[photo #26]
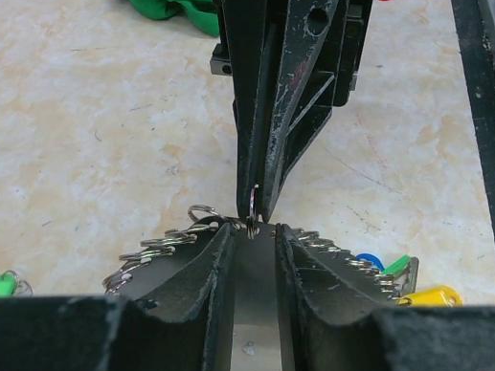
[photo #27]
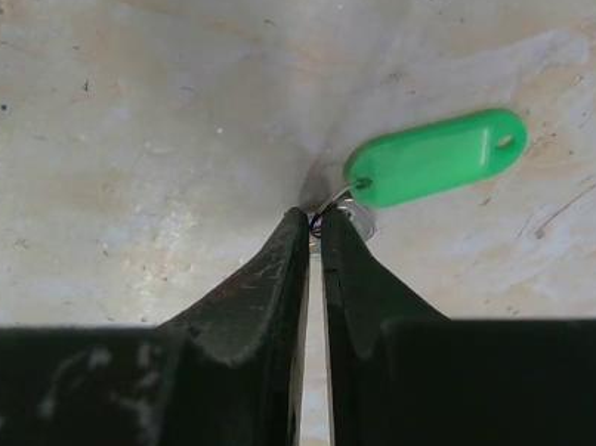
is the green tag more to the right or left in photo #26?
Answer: left
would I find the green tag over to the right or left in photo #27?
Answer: right
